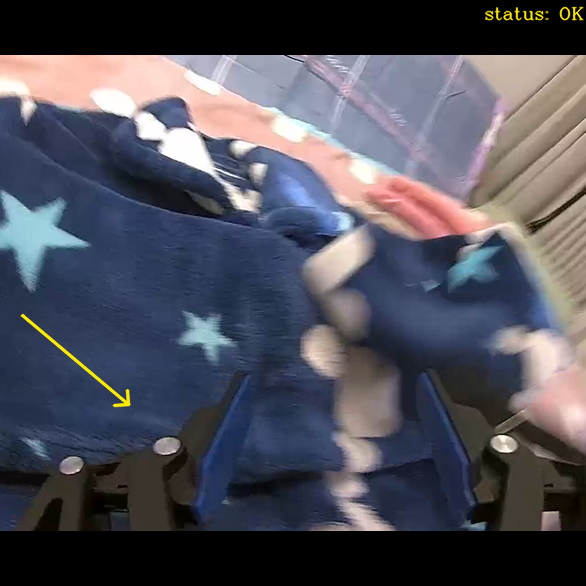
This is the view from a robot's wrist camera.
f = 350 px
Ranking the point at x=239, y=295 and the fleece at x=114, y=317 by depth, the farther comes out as the point at x=239, y=295.
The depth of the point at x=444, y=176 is 102.4 cm.
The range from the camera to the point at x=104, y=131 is 18.3 cm.
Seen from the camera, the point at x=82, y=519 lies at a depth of 5.1 cm.
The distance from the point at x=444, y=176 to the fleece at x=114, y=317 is 112.6 cm.
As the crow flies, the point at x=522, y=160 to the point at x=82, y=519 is 161.4 cm.
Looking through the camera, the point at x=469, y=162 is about 105.1 cm away.
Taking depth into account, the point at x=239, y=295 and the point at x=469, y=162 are 117.9 cm apart.
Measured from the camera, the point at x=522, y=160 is 115.9 cm away.
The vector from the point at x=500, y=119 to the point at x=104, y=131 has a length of 136.7 cm.
